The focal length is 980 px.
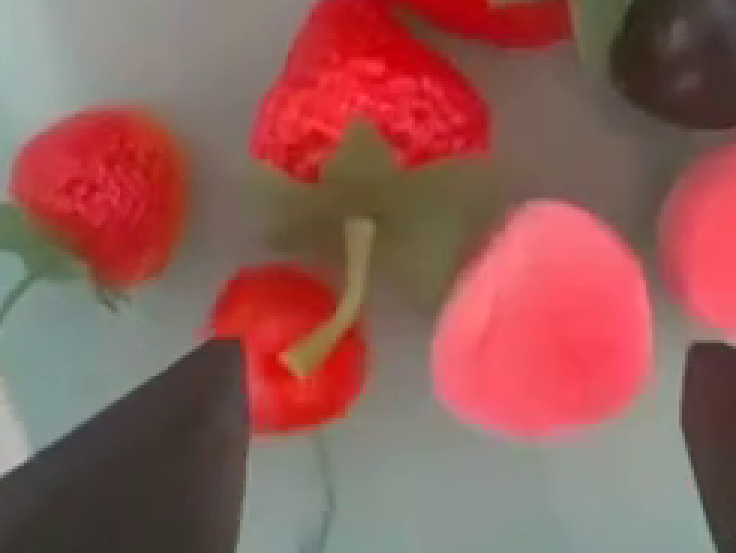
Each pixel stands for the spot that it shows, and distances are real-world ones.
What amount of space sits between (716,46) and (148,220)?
8.4cm

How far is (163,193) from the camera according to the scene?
0.145 metres

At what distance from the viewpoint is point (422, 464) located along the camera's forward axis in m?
0.166

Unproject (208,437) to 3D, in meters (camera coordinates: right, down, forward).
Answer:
(-0.015, 0.015, 0.092)

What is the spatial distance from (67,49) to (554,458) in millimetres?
104

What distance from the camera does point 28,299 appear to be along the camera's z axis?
16.0cm

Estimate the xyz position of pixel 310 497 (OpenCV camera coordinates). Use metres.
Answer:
(-0.010, 0.037, 0.167)

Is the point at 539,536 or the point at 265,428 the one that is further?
the point at 539,536

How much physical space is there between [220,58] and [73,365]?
0.185ft

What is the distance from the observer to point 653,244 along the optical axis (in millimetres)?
155

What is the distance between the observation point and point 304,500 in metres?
0.167

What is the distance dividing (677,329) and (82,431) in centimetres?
10.7

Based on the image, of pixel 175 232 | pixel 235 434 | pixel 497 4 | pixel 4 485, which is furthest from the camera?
pixel 175 232

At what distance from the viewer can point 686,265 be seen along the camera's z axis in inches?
5.43

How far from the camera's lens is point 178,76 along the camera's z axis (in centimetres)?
15.3

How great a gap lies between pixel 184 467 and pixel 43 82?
0.288ft

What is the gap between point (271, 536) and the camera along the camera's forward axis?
16.9 cm

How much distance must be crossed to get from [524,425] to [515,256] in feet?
0.077

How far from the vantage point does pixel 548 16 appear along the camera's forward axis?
12.8cm

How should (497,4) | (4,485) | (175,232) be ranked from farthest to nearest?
(175,232) → (497,4) → (4,485)

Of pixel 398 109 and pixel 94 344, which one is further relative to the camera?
pixel 94 344

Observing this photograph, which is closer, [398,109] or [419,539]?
[398,109]

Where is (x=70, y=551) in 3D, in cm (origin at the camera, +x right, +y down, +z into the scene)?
(-2.2, 2.0, 7.1)
